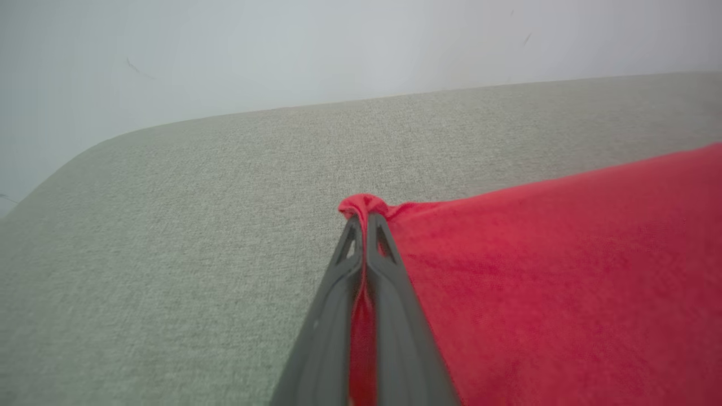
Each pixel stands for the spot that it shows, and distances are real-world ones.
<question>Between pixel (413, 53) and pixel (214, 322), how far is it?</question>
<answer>Approximately 43.3 centimetres.</answer>
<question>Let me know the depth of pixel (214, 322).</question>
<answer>Somewhere near 11.8 centimetres.</answer>
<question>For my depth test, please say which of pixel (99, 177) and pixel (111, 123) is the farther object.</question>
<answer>Pixel (111, 123) lies farther out.</answer>
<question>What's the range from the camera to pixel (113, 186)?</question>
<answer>Close to 20.2 centimetres.</answer>
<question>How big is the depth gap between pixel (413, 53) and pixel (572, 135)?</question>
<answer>About 21.6 centimetres further away.</answer>
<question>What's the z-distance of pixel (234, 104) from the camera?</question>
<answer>It's 43.3 centimetres away.</answer>
